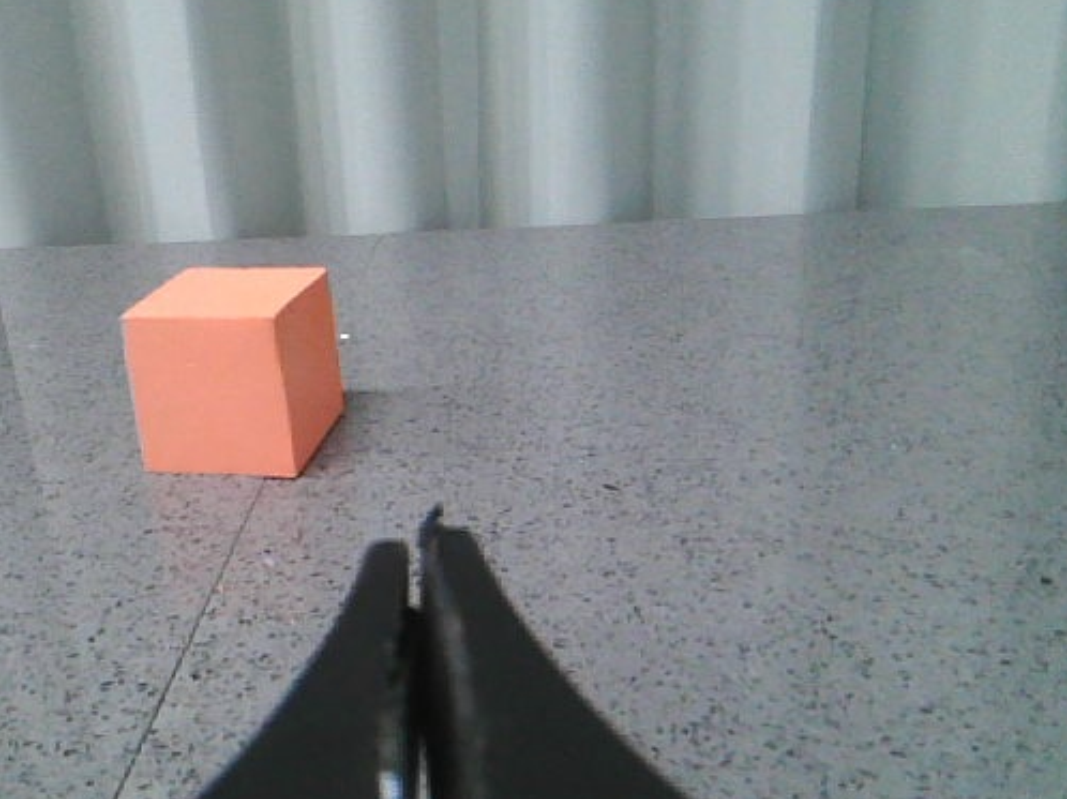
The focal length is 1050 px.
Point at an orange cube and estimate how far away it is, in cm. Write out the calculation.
Location: (230, 350)
Edge pixels: (129, 372), (339, 372)
Apparent size = 339 − 129 = 210 px
True size ≈ 8.1 cm
Distance from the camera = focal length × true size ÷ apparent size = 1050 × 8.1 ÷ 210 = 40.5 cm
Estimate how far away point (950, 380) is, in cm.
41.7
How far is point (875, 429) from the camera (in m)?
0.380
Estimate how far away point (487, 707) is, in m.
0.080
